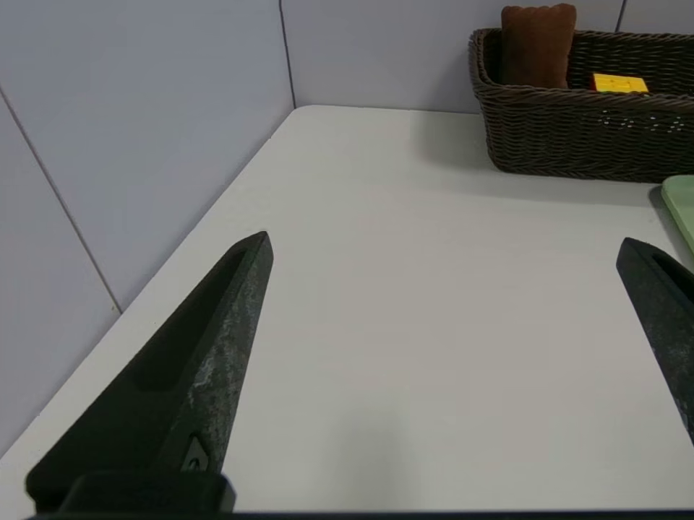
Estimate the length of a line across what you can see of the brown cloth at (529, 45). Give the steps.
True size ≈ 7.2 cm
Edges: (502, 45), (571, 46)
Apparent size = √((571 - 502)² + (46 - 45)²) = 69 px
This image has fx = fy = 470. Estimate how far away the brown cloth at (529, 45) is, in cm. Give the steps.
Depth = focal length × true size / apparent size = 470 × 7.2 / 69 = 49.0 cm
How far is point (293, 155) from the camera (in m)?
0.52
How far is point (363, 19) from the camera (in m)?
0.57
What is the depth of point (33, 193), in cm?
25.4
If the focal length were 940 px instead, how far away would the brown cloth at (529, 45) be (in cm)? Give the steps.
Depth = focal length × true size / apparent size = 940 × 7.2 / 69 = 98.1 cm
